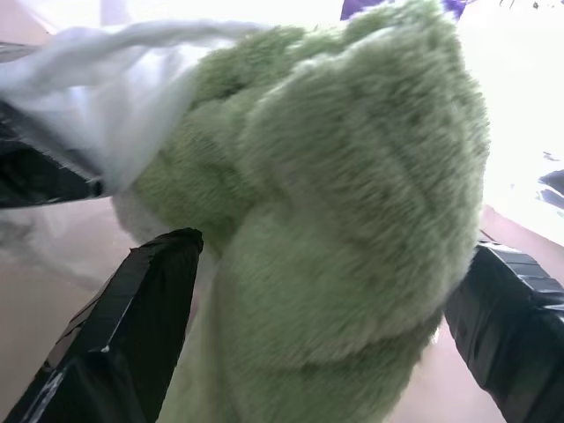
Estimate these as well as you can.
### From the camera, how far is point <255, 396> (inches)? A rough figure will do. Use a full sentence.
Measured from the camera, point <255, 396> is 3 in away.

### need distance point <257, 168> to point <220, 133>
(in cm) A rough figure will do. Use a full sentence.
The 3D distance between point <257, 168> and point <220, 133> comes to 2 cm.

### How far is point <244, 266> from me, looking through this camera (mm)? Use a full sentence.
The depth of point <244, 266> is 74 mm.

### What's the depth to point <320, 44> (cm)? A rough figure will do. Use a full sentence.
The distance between the lens and point <320, 44> is 7 cm.

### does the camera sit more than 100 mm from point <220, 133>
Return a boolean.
false

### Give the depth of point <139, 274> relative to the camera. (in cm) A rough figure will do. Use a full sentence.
The range from the camera to point <139, 274> is 7 cm.

